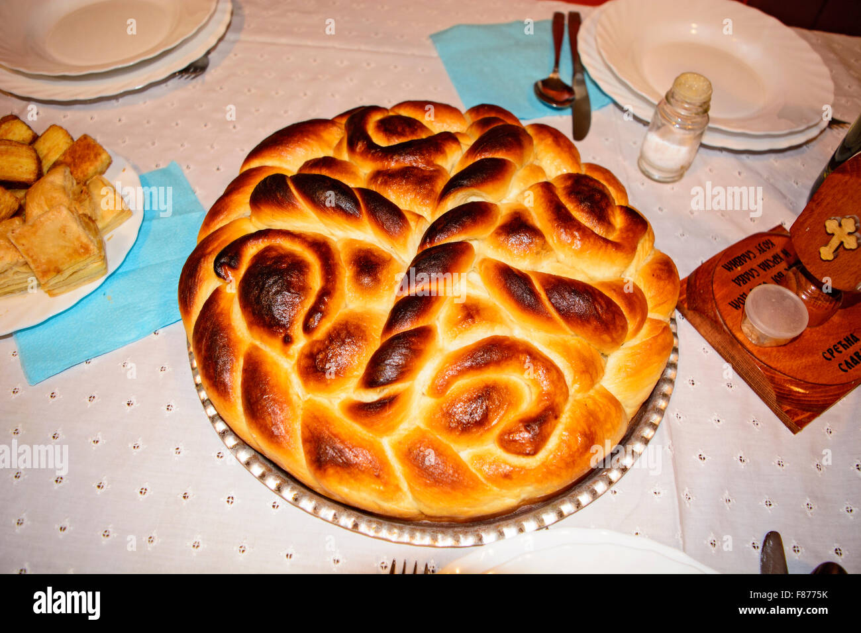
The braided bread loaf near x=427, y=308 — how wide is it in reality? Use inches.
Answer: 11.7 inches.
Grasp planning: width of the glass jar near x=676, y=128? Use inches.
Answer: 1.8 inches.
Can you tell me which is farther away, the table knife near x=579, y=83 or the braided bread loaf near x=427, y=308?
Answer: The table knife.
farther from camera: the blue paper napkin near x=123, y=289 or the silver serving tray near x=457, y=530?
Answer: The blue paper napkin.
